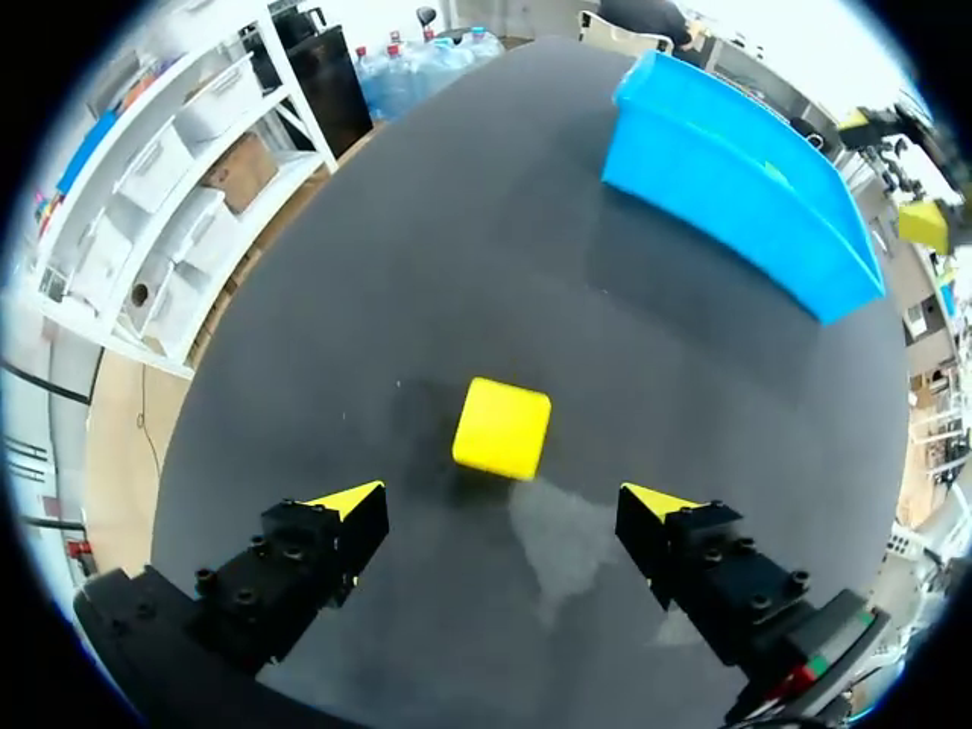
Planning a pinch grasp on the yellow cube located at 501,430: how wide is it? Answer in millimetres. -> I'd put it at 31 mm.
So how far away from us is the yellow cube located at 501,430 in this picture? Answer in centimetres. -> I'd estimate 11.4 cm.
